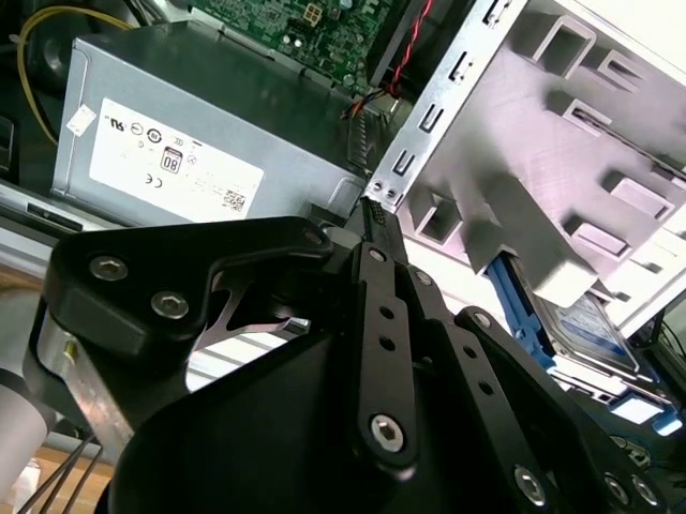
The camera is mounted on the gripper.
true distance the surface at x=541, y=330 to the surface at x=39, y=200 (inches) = 11.8
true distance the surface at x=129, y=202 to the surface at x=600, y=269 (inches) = 15.9
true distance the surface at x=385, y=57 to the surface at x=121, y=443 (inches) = 6.4
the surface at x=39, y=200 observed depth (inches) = 8.1
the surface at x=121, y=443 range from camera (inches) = 2.7
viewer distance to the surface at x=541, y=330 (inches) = 11.0
